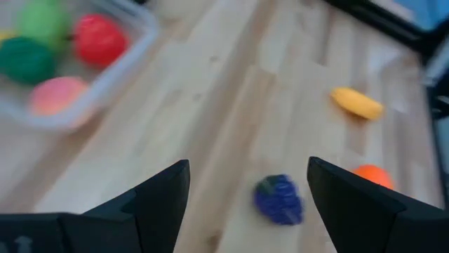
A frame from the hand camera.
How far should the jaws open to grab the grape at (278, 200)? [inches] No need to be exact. roughly 2 inches
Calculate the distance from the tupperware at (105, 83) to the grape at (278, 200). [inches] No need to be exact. roughly 8 inches
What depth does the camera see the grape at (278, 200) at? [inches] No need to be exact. roughly 9 inches
